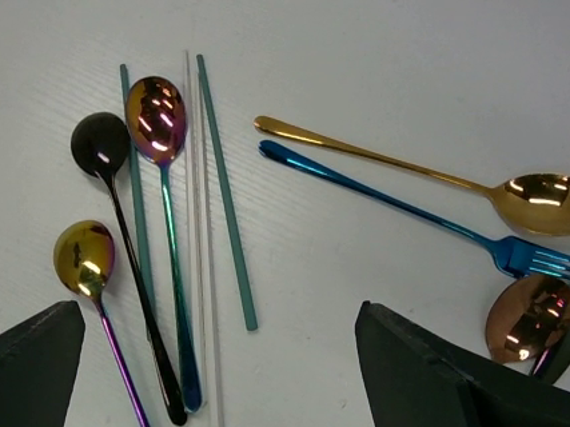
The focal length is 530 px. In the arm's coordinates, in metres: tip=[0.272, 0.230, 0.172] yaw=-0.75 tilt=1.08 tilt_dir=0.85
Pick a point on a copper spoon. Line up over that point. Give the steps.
Copper spoon: pixel (530, 312)
Spot straight below the gripper: (240, 340)
Offset right in the image ≈ 0.160 m
Offset up in the image ≈ 0.012 m
Image right, in the arm's axes = (cos(yaw), sin(yaw)) = (cos(-0.75), sin(-0.75)) = (0.732, -0.682)
Image up, in the arm's axes = (-sin(yaw), cos(yaw)) = (0.682, 0.732)
Move = offset right × image right + offset up × image up = 0.160 × (0.732, -0.682) + 0.012 × (0.682, 0.732) = (0.125, -0.100) m
New position = tip + move = (0.272, 0.230) + (0.125, -0.100) = (0.397, 0.130) m
Length of the move = √(0.125² + (-0.100)²) = 0.160 m
Lined up before the move (within 0.02 m)? 0.160 ≥ 0.02, so no
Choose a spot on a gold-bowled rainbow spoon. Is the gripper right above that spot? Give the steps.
Gold-bowled rainbow spoon: pixel (84, 256)
Spot straight below the gripper: (240, 340)
Offset right in the image ≈ -0.091 m
Offset up in the image ≈ 0.049 m
Image right, in the arm's axes = (cos(yaw), sin(yaw)) = (cos(-0.75), sin(-0.75)) = (0.732, -0.682)
Image up, in the arm's axes = (-sin(yaw), cos(yaw)) = (0.682, 0.732)
Move = offset right × image right + offset up × image up = -0.091 × (0.732, -0.682) + 0.049 × (0.682, 0.732) = (-0.033, 0.098) m
New position = tip + move = (0.272, 0.230) + (-0.033, 0.098) = (0.239, 0.328) m
Length of the move = √((-0.033)² + 0.098²) = 0.103 m
Lined up (within 0.02 m)? 0.103 ≥ 0.02, so no
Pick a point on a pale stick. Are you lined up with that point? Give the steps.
Pale stick: pixel (210, 270)
Spot straight below the gripper: (240, 340)
Offset right in the image ≈ -0.018 m
Offset up in the image ≈ 0.042 m
Image right, in the arm's axes = (cos(yaw), sin(yaw)) = (cos(-0.75), sin(-0.75)) = (0.732, -0.682)
Image up, in the arm's axes = (-sin(yaw), cos(yaw)) = (0.682, 0.732)
Move = offset right × image right + offset up × image up = -0.018 × (0.732, -0.682) + 0.042 × (0.682, 0.732) = (0.015, 0.043) m
New position = tip + move = (0.272, 0.230) + (0.015, 0.043) = (0.287, 0.273) m
Length of the move = √(0.015² + 0.043²) = 0.046 m
Lined up (within 0.02 m)? 0.046 ≥ 0.02, so no
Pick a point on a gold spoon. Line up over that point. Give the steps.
Gold spoon: pixel (547, 200)
Spot straight below the gripper: (240, 340)
Offset right in the image ≈ 0.177 m
Offset up in the image ≈ 0.075 m
Image right, in the arm's axes = (cos(yaw), sin(yaw)) = (cos(-0.75), sin(-0.75)) = (0.732, -0.682)
Image up, in the arm's axes = (-sin(yaw), cos(yaw)) = (0.682, 0.732)
Move = offset right × image right + offset up × image up = 0.177 × (0.732, -0.682) + 0.075 × (0.682, 0.732) = (0.181, -0.066) m
New position = tip + move = (0.272, 0.230) + (0.181, -0.066) = (0.453, 0.164) m
Length of the move = √(0.181² + (-0.066)²) = 0.193 m
Lined up before the move (within 0.02 m)? 0.193 ≥ 0.02, so no
